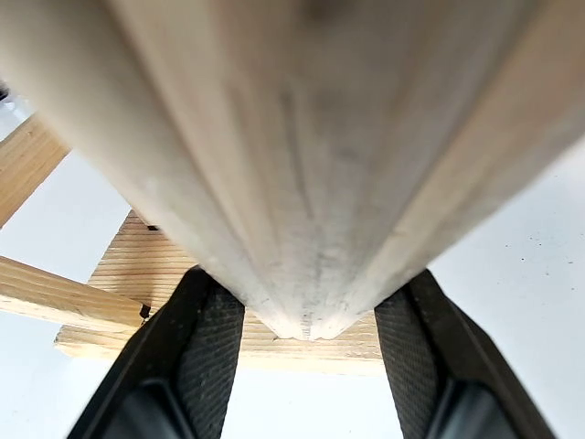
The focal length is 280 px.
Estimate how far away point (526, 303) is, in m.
0.19
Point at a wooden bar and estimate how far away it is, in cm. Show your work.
Location: (35, 293)
Edges: (60, 321), (73, 282)
Size in pixels = √((73 - 60)² + (321 - 282)²) = 41 px
True size ≈ 2.1 cm
Distance = focal length × true size / size in pixels = 280 × 2.1 / 41 = 14.3 cm
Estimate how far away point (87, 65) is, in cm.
3.2
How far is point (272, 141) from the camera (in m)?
0.04
